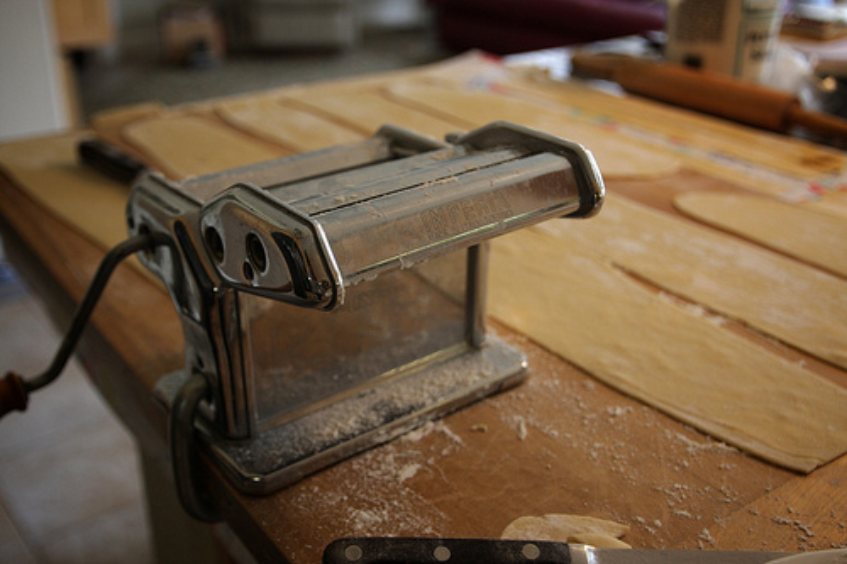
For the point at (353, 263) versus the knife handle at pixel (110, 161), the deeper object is the knife handle at pixel (110, 161).
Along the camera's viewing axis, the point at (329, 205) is 19.6 inches out.
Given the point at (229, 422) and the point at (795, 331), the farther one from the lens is the point at (795, 331).
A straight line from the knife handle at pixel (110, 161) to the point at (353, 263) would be 16.3 inches long.
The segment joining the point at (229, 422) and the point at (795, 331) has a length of 12.6 inches.
